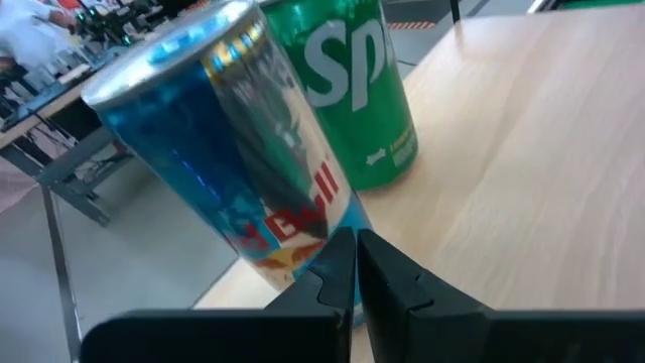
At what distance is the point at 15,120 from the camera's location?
1961 millimetres

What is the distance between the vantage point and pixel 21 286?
2232mm

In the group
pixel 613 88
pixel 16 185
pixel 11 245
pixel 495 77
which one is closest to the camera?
pixel 613 88

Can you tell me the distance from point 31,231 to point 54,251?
2.159 ft

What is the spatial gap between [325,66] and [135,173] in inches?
120.55

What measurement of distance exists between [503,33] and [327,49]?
0.210m

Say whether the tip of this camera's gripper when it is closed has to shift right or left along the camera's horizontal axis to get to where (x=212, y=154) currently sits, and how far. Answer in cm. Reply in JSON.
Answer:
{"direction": "left", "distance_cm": 4.0}

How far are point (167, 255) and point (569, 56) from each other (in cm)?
200.7

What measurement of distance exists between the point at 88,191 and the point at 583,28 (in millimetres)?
2918

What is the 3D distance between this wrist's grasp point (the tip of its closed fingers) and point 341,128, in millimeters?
74

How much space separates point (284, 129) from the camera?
9.3 centimetres

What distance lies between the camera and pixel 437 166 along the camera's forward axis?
20.1 centimetres

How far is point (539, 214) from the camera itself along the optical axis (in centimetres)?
15.5

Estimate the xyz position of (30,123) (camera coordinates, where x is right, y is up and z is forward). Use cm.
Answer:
(-174.6, 36.1, 191.3)

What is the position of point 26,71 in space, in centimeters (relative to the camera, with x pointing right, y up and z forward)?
(-198.6, 75.4, 215.1)

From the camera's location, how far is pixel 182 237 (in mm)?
1905

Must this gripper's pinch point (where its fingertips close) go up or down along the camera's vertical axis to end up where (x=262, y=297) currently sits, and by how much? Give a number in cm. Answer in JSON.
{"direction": "down", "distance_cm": 4.5}

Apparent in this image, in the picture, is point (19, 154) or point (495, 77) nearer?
point (495, 77)

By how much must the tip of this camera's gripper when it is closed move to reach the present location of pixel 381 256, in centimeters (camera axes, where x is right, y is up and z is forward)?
(0.4, 0.1, -2.8)

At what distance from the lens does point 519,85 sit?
222mm

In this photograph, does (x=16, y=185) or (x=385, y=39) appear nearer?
(x=385, y=39)

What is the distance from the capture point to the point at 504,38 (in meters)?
0.266

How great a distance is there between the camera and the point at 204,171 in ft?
0.288

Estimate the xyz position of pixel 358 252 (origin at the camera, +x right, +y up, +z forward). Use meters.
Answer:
(0.009, -0.019, 0.091)

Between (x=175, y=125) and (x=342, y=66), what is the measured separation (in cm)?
8.8

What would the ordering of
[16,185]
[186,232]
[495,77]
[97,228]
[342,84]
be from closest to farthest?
[342,84] < [495,77] < [186,232] < [97,228] < [16,185]

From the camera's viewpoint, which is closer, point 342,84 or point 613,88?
point 342,84
